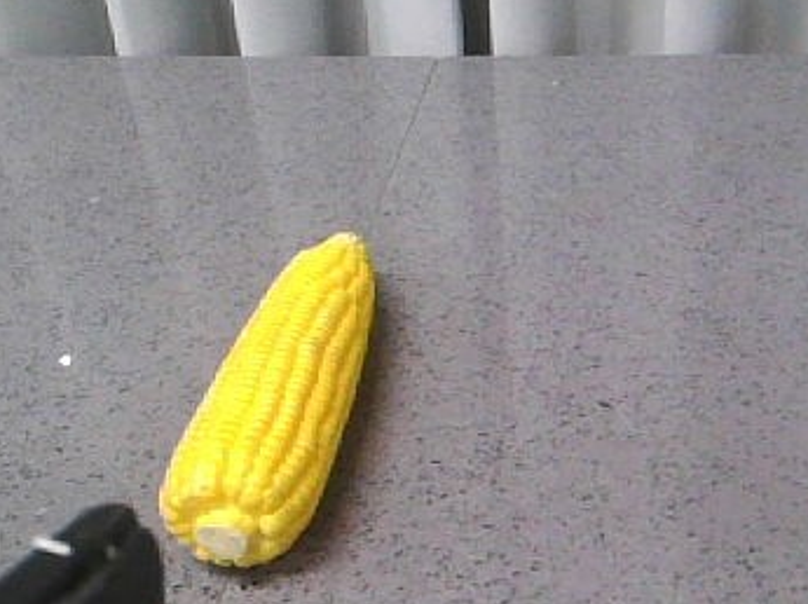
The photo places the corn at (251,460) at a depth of 0.37 metres.
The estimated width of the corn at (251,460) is 0.05 metres.
